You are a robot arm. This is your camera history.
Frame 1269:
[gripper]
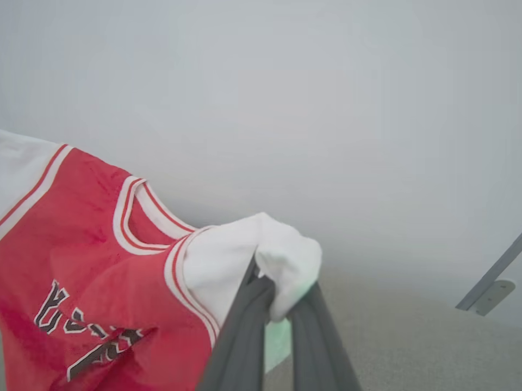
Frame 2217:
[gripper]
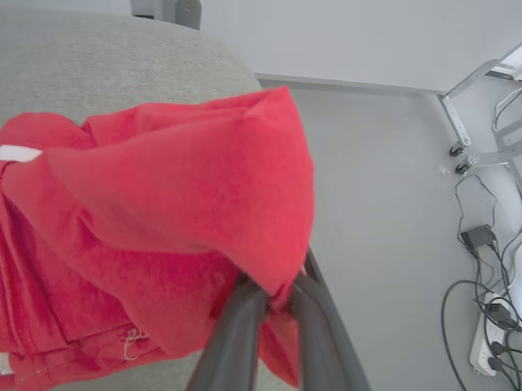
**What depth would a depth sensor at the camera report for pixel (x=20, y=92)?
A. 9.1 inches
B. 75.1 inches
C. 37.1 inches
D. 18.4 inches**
A

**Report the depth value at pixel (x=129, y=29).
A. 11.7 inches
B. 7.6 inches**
A

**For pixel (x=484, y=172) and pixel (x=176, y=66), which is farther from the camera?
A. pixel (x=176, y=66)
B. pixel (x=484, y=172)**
B

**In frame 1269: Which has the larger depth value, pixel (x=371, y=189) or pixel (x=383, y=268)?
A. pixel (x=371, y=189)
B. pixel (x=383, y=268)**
B

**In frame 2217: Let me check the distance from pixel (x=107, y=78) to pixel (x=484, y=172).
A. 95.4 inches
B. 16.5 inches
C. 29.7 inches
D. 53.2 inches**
D

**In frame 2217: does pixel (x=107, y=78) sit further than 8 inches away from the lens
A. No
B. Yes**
B

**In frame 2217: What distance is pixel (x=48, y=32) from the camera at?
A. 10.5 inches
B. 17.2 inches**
A

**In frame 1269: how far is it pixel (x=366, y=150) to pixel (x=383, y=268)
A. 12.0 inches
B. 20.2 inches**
A

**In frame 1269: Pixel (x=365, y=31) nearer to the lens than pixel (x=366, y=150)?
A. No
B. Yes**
B

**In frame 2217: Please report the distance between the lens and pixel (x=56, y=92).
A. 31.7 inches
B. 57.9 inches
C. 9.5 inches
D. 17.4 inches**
C

